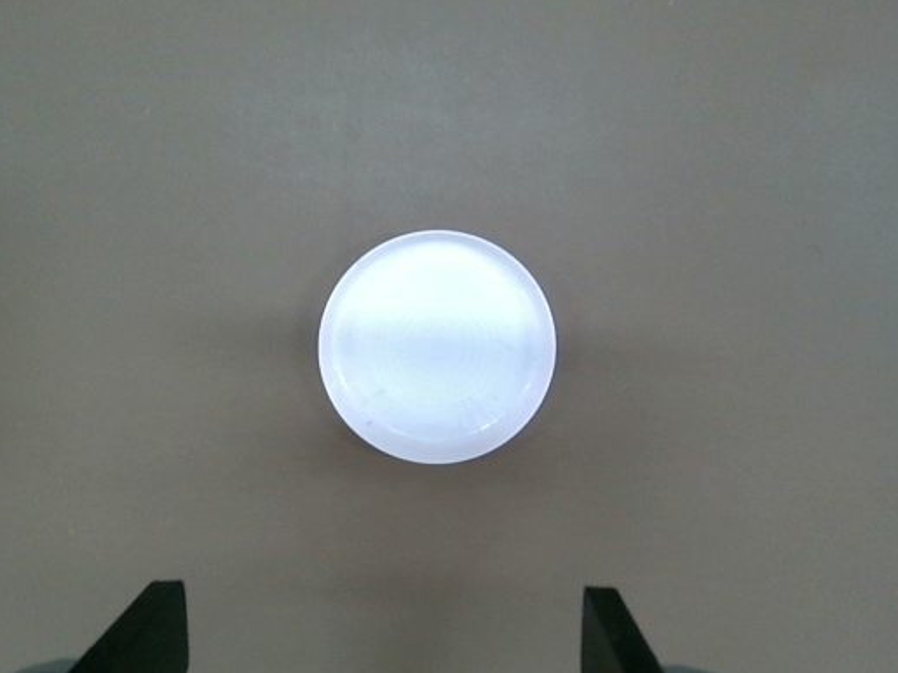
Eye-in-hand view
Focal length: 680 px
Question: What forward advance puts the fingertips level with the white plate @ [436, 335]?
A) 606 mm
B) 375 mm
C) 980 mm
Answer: B)

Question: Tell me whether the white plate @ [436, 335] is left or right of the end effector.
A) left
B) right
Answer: B)

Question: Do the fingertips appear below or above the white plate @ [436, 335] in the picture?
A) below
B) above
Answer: A)

